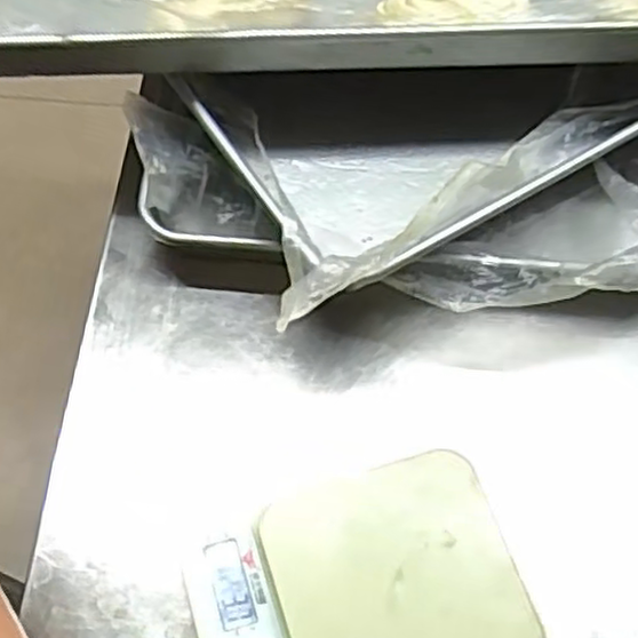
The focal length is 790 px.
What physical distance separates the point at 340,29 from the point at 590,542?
1.193 ft

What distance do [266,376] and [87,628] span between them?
20.3 centimetres

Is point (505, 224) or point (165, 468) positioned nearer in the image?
point (165, 468)

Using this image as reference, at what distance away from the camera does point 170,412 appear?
1.756 feet

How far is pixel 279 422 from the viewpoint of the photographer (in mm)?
536

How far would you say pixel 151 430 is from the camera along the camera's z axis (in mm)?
527

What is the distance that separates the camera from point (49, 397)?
1.516 m

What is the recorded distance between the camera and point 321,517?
0.481 meters

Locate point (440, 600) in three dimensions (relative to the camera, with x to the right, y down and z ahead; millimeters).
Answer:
(70, 166, 455)

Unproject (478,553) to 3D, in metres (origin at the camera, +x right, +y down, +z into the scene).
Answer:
(0.093, 0.140, 0.463)

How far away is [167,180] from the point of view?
21.73 inches

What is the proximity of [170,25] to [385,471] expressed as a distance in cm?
30.4

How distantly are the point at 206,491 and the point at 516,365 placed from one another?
236mm

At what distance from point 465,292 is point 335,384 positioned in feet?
0.357

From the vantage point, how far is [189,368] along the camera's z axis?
1.808 feet

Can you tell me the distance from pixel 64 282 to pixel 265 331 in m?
1.122

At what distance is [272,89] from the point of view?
56.8 centimetres

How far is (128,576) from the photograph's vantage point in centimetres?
47.5

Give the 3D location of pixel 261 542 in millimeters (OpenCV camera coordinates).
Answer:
(-37, 139, 477)
